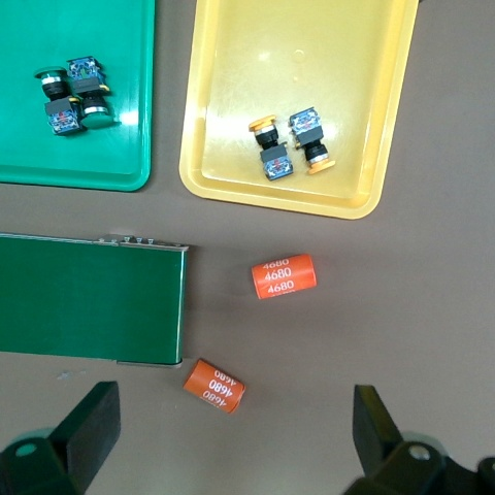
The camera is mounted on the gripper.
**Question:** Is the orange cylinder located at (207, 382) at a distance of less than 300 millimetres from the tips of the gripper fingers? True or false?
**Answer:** false

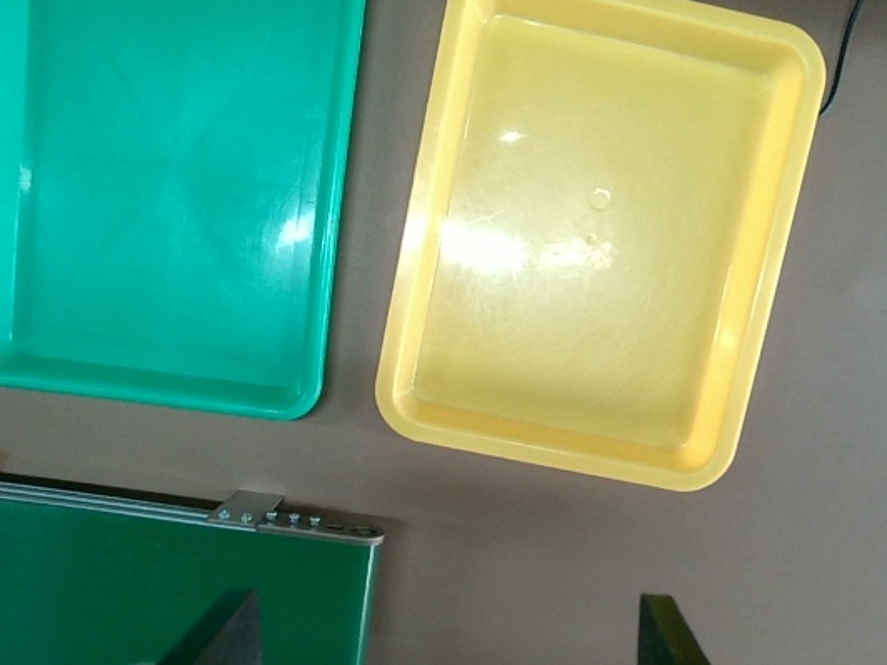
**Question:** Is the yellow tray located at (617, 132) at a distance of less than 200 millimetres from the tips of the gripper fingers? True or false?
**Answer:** false

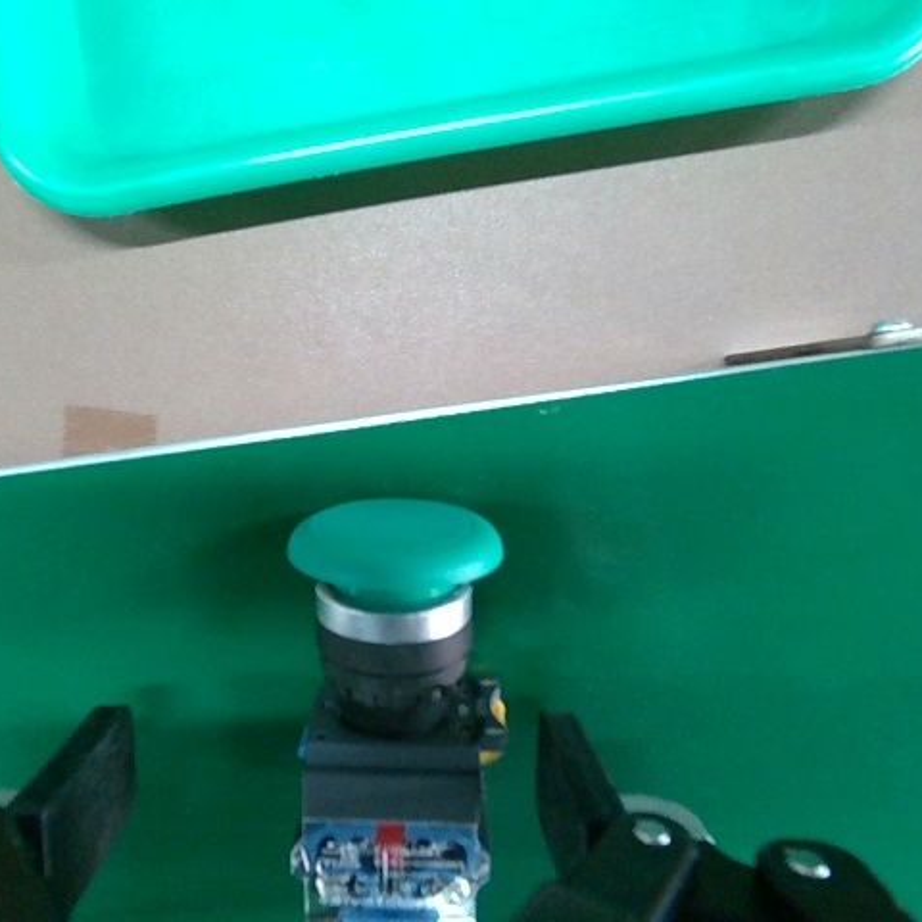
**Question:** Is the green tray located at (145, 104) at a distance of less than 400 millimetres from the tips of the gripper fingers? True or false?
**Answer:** true

